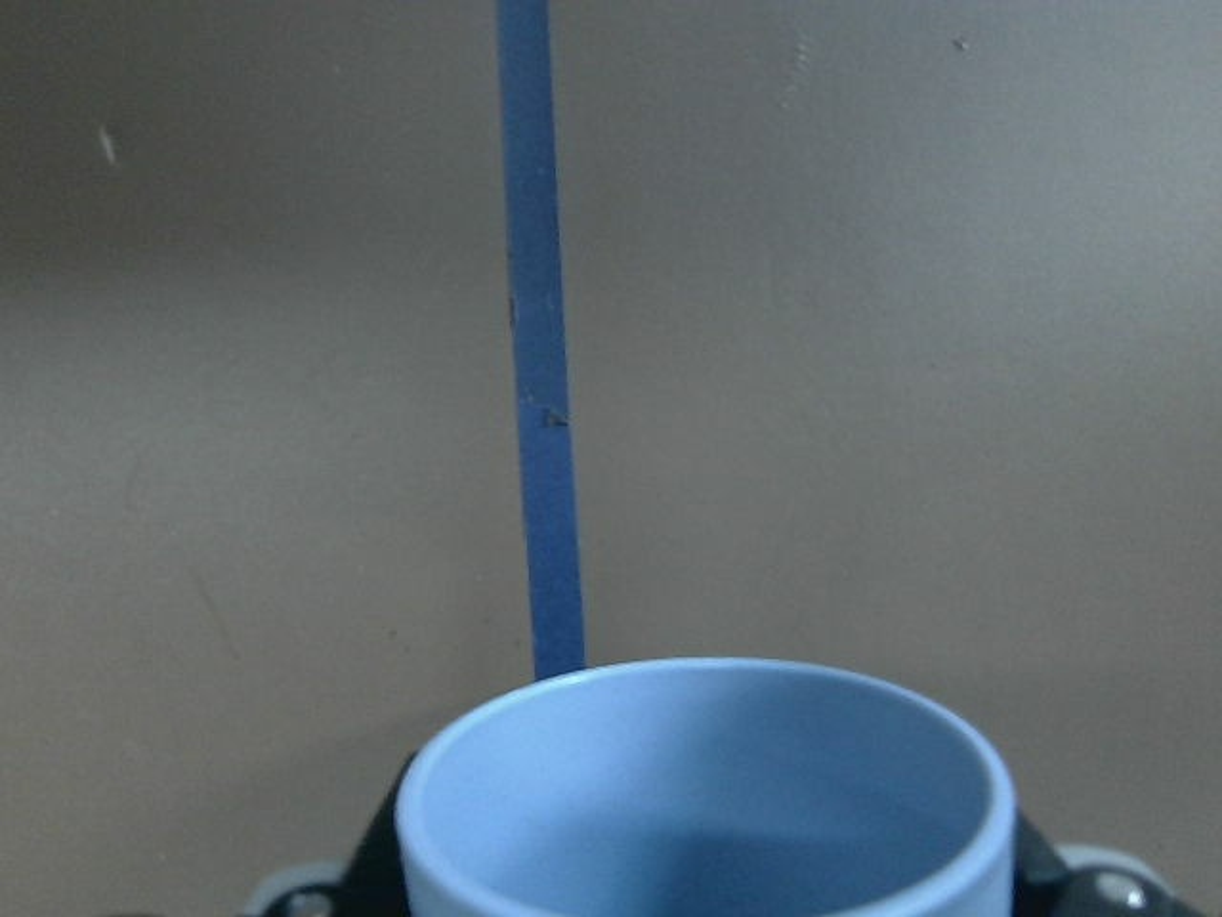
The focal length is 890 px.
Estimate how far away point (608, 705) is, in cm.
14.9
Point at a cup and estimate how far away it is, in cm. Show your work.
Pixel: (663, 788)
Edge pixels: (401, 788), (1011, 788)
Apparent span = 1011 - 401 = 610 px
Physical span ~ 9.2 cm
Depth = focal length * physical span / apparent span = 890 * 9.2 / 610 = 13.4 cm
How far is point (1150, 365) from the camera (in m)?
0.193
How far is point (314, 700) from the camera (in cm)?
16.1
